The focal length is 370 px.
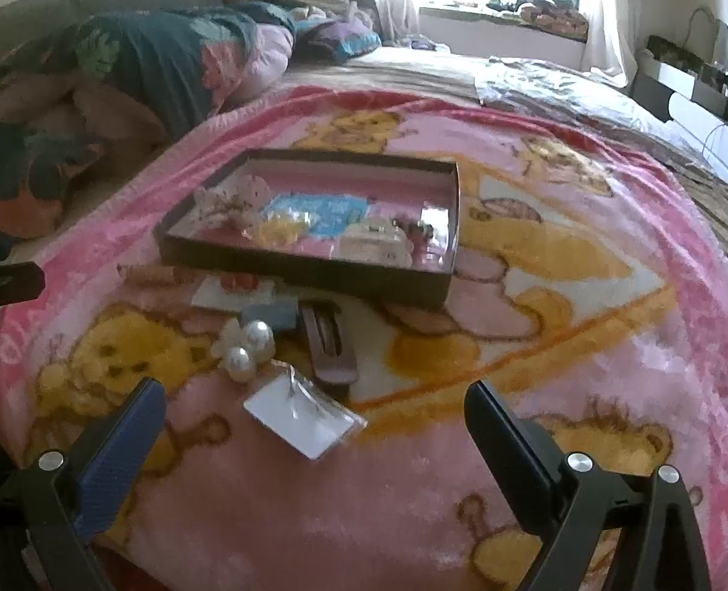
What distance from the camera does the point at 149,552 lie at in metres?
0.172

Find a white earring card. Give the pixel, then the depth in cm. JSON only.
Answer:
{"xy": [303, 415], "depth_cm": 22.1}

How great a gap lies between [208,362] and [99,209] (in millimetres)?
383

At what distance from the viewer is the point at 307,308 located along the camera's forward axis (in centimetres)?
28.2

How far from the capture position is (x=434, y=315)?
31.1 centimetres

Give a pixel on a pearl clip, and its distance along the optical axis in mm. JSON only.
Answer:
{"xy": [245, 346], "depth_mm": 248}

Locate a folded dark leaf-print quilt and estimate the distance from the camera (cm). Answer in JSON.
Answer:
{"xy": [137, 59], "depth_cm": 44.1}

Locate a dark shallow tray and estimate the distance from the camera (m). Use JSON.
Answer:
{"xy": [311, 276], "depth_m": 0.320}

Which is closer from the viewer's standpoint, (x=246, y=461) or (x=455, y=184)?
(x=246, y=461)

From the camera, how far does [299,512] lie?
0.190 meters

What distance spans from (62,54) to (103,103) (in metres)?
0.140

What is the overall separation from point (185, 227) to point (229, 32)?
1.727ft

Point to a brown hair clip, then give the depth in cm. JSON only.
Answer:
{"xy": [327, 346], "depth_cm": 25.5}

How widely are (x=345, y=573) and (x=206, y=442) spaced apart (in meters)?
0.124

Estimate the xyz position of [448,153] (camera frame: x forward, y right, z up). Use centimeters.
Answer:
(55.5, 14.0, 22.5)

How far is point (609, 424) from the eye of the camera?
0.225 meters

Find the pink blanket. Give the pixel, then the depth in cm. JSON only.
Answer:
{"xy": [439, 487], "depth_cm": 20.0}

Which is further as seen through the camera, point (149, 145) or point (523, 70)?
point (523, 70)

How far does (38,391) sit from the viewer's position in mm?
231

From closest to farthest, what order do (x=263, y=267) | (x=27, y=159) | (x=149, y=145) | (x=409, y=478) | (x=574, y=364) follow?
(x=409, y=478)
(x=574, y=364)
(x=263, y=267)
(x=27, y=159)
(x=149, y=145)

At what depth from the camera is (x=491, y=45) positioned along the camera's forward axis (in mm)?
2201

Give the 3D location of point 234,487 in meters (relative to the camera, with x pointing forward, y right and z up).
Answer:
(0.198, -0.076, -0.121)

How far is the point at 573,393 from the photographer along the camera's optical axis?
0.249 m
